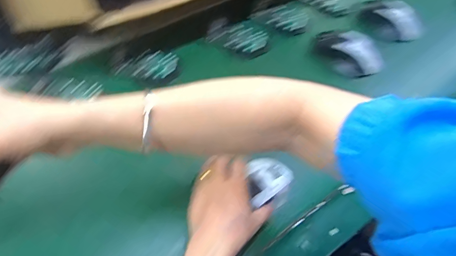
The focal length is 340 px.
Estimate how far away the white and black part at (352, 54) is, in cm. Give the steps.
Opposite edges: (313, 53), (380, 53)
True size ≈ 11.6 cm
Apparent size = 380 - 313 = 67 px
Distance from the camera = focal length * true size / apparent size = 340 * 11.6 / 67 = 58.9 cm
